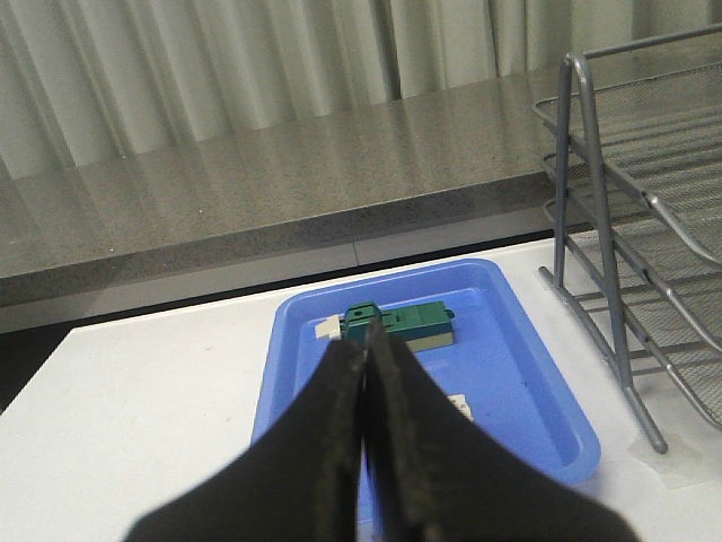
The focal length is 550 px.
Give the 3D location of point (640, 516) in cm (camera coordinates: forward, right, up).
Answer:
(36.5, 18.2, -17.7)

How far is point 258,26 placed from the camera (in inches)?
46.93

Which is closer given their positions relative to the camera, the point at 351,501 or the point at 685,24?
the point at 351,501

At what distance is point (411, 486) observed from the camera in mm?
65

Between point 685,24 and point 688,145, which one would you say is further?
point 685,24

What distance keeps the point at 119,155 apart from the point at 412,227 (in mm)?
932

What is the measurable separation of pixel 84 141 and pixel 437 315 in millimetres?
1089

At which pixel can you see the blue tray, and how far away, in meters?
(512,367), 0.511 meters

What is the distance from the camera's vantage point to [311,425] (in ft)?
0.266

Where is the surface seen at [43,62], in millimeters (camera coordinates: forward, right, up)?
(1226, -700, 402)

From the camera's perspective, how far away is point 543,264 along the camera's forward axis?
0.668 metres

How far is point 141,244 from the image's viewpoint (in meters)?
0.754

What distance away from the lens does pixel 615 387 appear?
0.471 metres

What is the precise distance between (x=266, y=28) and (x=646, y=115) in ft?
2.847

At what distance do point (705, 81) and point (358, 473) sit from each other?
0.661 meters

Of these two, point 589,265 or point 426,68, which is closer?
point 589,265

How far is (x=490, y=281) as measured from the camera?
2.003ft

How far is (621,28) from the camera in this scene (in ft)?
3.903

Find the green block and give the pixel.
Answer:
(394, 326)
